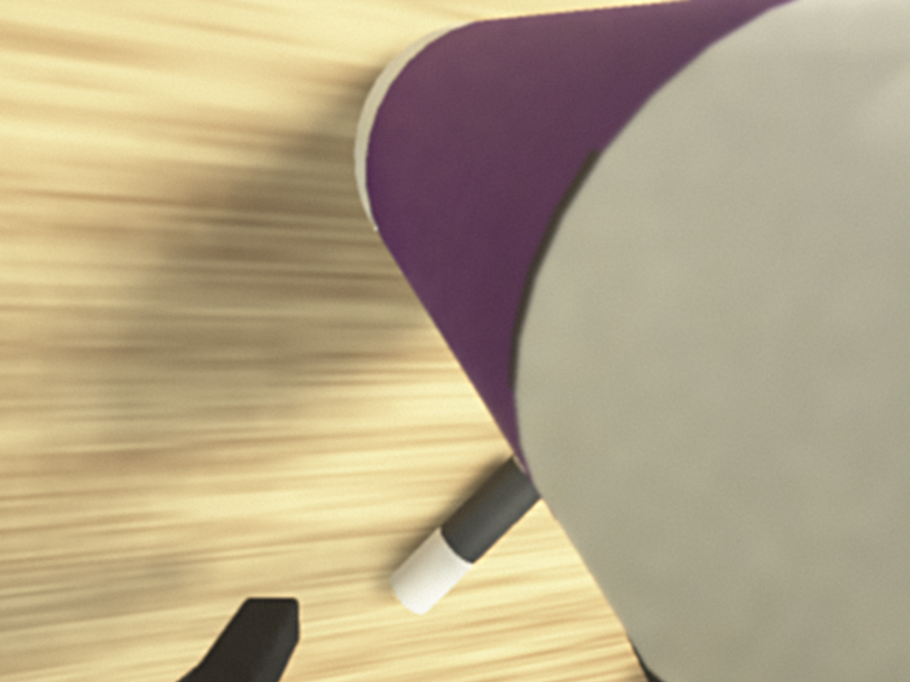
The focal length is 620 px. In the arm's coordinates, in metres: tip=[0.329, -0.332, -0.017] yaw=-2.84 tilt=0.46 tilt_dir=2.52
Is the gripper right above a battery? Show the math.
Battery: pixel (464, 538)
Spot straight below the gripper: (413, 473)
Offset right in the picture ~ 0.011 m
Offset up in the picture ~ -0.014 m
Picture right, in the arm's axes = (cos(yaw), sin(yaw)) = (cos(-2.84), sin(-2.84)) = (-0.955, -0.297)
Picture up, in the arm's axes = (-sin(yaw), cos(yaw)) = (0.297, -0.955)
Move = offset right * picture right + offset up * picture up = 0.011 * (-0.955, -0.297) + (-0.014) * (0.297, -0.955) = (-0.015, 0.010) m
New position = tip + move = (0.329, -0.332) + (-0.015, 0.010) = (0.314, -0.322) m
Distance to move = sqrt((-0.015)**2 + 0.010**2) = 0.018 m
Lined up (within 0.02 m)? 0.018 < 0.02, so yes
